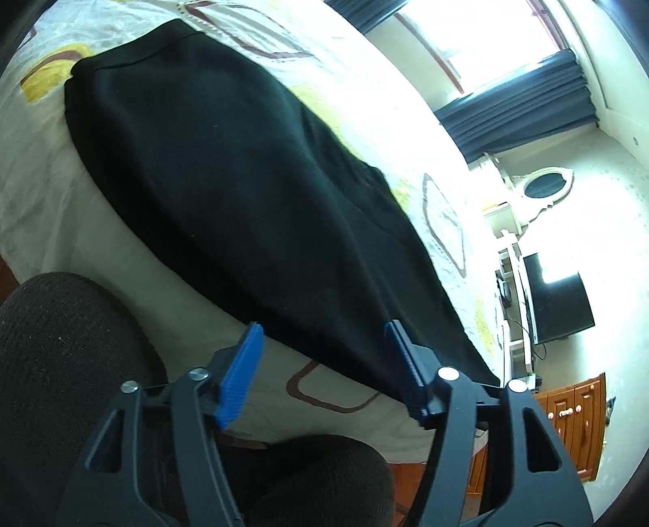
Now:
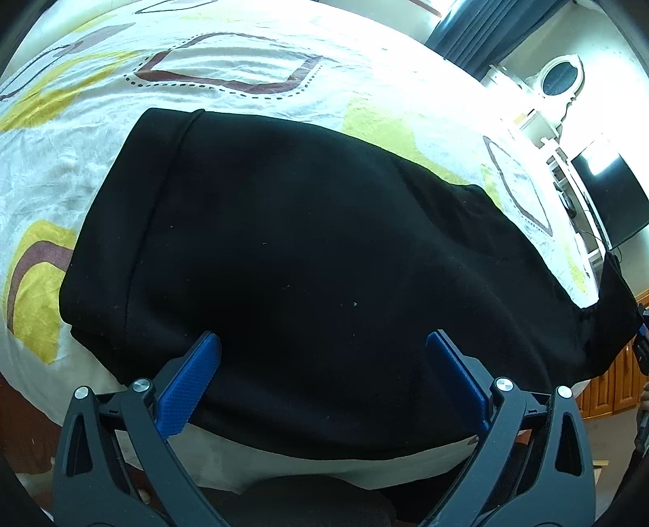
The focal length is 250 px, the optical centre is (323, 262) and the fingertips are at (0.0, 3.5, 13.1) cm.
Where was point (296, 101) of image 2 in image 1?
[267, 63]
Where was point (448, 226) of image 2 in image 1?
[325, 164]
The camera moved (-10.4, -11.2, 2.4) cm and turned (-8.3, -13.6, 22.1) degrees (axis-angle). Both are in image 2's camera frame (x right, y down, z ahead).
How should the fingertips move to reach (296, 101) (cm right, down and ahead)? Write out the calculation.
In image 1: (267, 63)
Lens distortion: too large to triangulate
Estimated depth ≈ 22.9 cm
Right of the camera ≈ -2.9 cm
Down from the camera ≈ -17.4 cm
Offset = (right, down, depth) - fingertips = (-2.9, -17.4, 22.9) - (0.0, 3.5, 13.1) = (-2.9, -20.9, 9.8) cm
Between the fingers? no
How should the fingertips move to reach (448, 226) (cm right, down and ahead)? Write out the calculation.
In image 1: (325, 164)
Lens distortion: noticeable, but triangulation still works here
Corrected for the turn = (325, 164) rotated by (8.3, 13.6, -22.1) degrees = (338, 114)
Parallax in y = 114 - 226 = -112 px
Pixels from centre = 114 - 262 = -148 px
Depth = (focal length · move down - pixels from centre · move ahead) / parallax = (250 · (-11.2) - (-148) · 2.4) / (-112) = (-2800 - (-355.2)) / (-112) = -2444.8 / (-112) = 21.8 cm
Right of the camera ≈ 11.9 cm
Down from the camera ≈ -3.5 cm
Offset = (right, down, depth) - fingertips = (11.9, -3.5, 21.8) - (0.0, 3.5, 13.1) = (11.9, -7.0, 8.7) cm
Between the fingers? no
